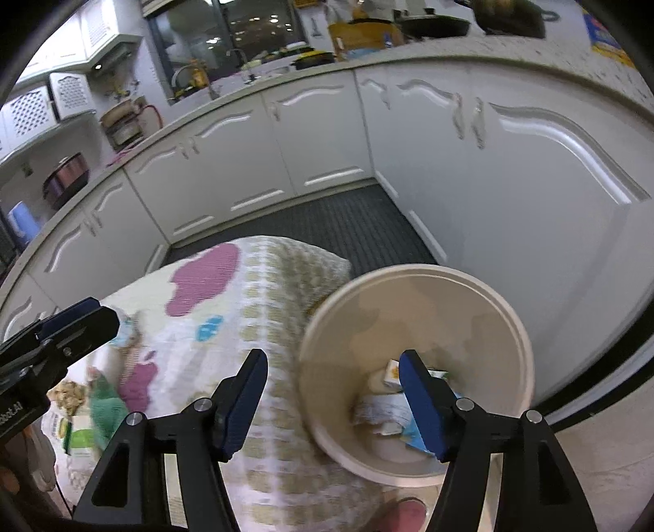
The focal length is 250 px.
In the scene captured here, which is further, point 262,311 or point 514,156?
point 514,156

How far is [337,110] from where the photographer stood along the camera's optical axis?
1043mm

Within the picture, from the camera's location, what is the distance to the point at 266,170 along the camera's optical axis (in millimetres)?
1240

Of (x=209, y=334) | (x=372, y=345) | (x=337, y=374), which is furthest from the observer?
(x=372, y=345)

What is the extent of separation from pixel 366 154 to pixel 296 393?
1361 millimetres

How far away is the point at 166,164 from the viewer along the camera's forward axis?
3.483 feet

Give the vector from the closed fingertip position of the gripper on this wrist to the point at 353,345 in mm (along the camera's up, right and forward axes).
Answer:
(-49, 37, 255)

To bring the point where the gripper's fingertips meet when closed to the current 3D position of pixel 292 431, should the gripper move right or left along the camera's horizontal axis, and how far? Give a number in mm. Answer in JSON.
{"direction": "left", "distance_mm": 30}

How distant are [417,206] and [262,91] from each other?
92.4 centimetres

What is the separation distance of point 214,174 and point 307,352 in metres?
1.31

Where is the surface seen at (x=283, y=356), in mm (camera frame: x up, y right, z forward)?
(-60, -41, 220)

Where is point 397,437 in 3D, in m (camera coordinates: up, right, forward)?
(-0.259, 0.121, 0.379)

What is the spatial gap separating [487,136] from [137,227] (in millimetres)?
1618

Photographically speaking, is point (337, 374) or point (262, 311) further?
point (337, 374)

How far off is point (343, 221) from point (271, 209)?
1.597ft

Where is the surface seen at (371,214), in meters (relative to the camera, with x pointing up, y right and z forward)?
(0.373, 0.209, 1.183)

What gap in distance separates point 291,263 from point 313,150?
43.73 inches

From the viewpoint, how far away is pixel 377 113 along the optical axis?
0.88 meters

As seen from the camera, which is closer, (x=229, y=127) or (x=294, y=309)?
(x=294, y=309)

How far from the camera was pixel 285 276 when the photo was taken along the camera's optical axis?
300 mm

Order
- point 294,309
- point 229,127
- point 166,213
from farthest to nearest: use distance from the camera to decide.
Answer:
point 166,213 > point 229,127 > point 294,309

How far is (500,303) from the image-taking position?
0.25m

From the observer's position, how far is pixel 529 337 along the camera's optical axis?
1.254ft

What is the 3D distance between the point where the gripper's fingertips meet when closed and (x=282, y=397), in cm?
8.6

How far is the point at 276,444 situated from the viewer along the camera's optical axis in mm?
157

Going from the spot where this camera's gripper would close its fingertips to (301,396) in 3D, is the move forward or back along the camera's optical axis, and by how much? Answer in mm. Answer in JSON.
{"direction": "forward", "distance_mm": 100}

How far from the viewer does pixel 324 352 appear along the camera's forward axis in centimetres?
31.6
